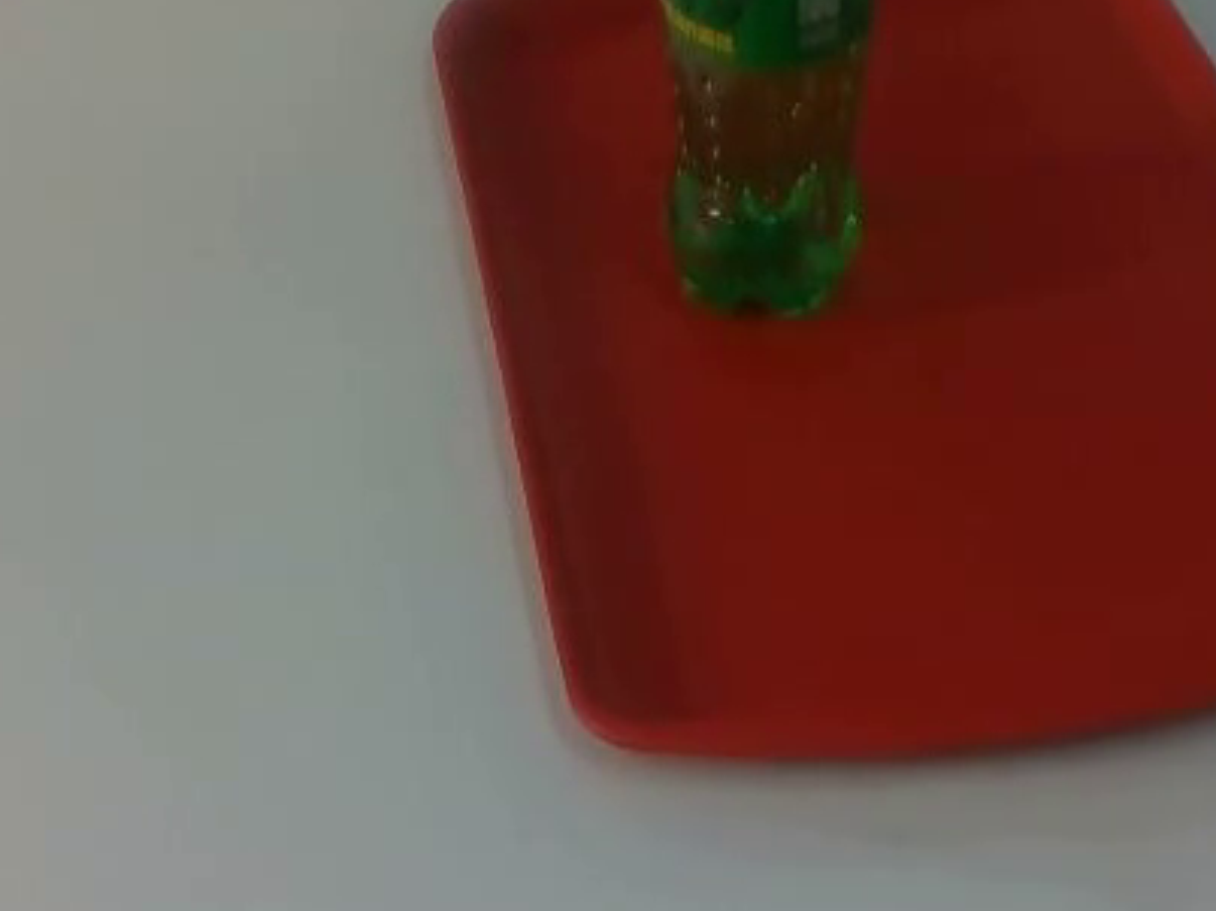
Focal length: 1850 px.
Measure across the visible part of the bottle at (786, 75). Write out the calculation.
True size: about 5.2 cm
Opposite edges: (673, 75), (860, 75)
Size in pixels = 860 - 673 = 187 px
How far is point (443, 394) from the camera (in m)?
0.562
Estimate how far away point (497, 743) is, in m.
0.479
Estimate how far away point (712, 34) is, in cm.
49.7
